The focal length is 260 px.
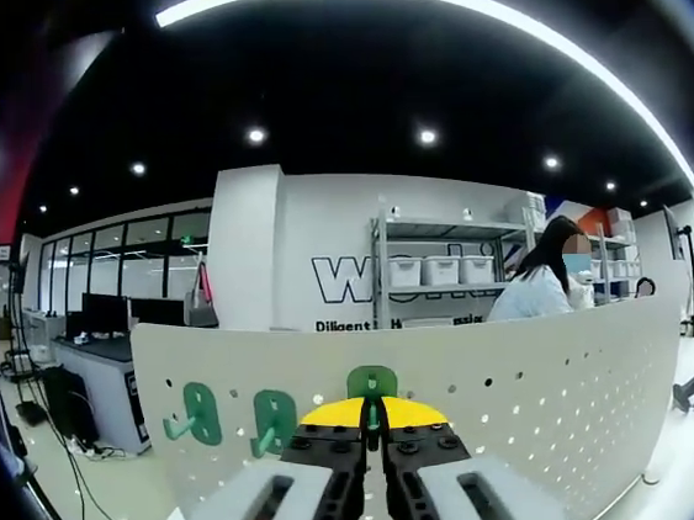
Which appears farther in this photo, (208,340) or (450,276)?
(450,276)

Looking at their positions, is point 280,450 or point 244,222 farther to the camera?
point 244,222

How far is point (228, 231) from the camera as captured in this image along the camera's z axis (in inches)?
92.79

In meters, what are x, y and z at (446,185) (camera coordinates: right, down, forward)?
(1.155, -0.891, 2.815)

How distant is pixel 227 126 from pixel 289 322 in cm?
212.1

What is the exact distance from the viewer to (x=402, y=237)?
249.9 centimetres

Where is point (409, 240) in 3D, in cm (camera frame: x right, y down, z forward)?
(65.1, -20.3, 265.5)

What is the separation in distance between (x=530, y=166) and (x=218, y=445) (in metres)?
3.725

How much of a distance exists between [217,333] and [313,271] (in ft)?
8.054

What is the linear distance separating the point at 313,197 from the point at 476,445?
2752 mm

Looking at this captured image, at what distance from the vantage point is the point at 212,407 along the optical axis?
126 millimetres

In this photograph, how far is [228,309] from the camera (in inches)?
87.31

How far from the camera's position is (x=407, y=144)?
2.621m

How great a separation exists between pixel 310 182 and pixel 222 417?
9.226ft

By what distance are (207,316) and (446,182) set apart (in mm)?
2913

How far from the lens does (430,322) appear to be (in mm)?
2465

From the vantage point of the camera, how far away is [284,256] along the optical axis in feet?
8.501

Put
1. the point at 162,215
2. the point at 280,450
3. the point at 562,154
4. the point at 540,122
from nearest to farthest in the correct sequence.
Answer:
the point at 280,450 → the point at 540,122 → the point at 562,154 → the point at 162,215

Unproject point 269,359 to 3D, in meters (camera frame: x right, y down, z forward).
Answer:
(-0.044, 0.054, 0.132)

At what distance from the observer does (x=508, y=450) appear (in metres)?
0.120

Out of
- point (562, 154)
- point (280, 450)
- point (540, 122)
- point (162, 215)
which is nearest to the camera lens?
point (280, 450)

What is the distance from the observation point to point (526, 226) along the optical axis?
203.6cm

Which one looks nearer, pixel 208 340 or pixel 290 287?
pixel 208 340
